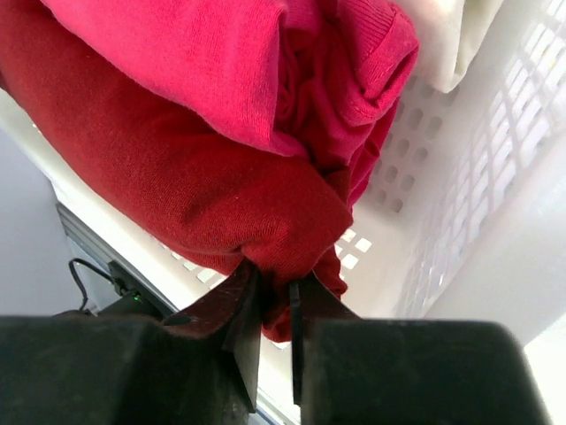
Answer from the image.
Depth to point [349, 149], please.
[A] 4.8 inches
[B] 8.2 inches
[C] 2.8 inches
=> A
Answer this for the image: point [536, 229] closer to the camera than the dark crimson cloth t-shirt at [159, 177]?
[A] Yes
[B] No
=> A
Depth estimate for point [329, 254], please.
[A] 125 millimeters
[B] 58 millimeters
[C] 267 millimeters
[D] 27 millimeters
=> A
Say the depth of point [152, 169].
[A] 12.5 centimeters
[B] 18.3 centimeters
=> A
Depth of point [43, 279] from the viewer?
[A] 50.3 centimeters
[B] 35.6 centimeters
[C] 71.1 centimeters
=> C
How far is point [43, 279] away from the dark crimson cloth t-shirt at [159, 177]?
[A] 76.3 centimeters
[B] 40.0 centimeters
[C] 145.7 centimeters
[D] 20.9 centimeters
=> A
